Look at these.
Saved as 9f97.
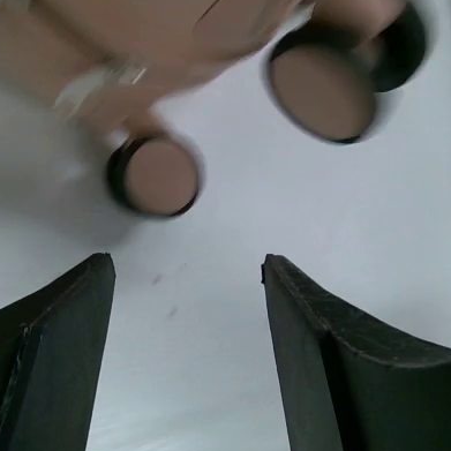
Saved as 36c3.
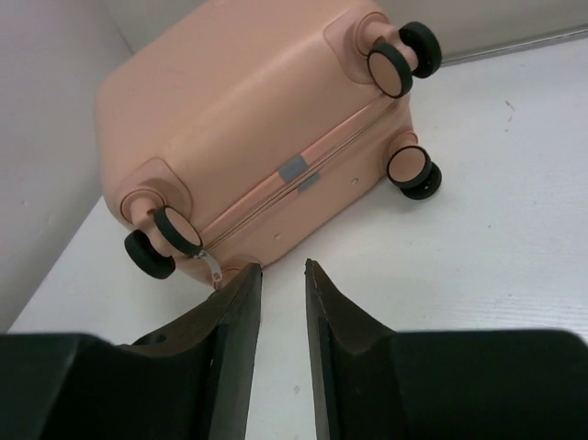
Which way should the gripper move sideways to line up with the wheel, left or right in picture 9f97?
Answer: left
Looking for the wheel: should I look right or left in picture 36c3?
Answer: right
